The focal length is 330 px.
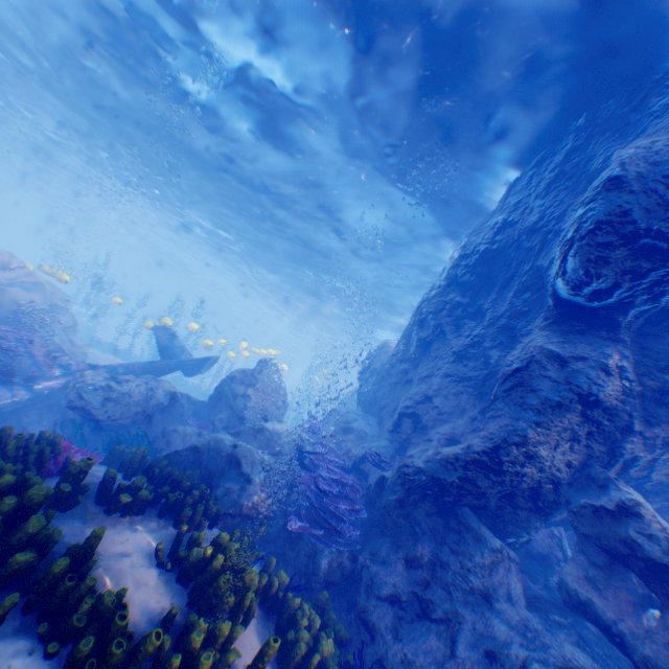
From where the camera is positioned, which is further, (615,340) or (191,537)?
(615,340)

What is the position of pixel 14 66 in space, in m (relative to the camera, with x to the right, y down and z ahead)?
(-16.12, -13.49, 16.83)

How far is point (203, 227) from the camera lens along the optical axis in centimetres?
2697

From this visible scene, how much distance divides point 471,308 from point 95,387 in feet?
37.3

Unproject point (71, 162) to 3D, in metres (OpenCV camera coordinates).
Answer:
(-21.02, -13.75, 26.75)

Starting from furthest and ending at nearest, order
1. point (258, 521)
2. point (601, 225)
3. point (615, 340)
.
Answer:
point (258, 521)
point (615, 340)
point (601, 225)

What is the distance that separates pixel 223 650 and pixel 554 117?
11511 millimetres

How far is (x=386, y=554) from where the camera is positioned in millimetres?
6715

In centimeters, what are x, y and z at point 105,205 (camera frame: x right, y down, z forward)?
(-2381, -1340, 3472)

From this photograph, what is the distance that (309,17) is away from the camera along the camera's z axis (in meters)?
8.23

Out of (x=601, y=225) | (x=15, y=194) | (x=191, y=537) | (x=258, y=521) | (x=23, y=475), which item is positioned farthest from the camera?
(x=15, y=194)

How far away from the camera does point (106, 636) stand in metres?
3.20

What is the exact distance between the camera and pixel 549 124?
805 cm

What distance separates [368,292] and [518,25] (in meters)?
17.5

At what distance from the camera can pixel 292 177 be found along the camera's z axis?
48.9ft

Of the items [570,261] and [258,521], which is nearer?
[570,261]

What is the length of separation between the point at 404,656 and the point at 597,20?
37.1ft

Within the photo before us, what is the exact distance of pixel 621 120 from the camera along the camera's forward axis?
6793mm

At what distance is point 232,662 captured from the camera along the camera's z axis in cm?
364

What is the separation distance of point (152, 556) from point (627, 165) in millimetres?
9103

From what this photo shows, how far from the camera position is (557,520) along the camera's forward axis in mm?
7453

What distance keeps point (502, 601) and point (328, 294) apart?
24.5 m

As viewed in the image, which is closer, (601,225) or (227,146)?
(601,225)
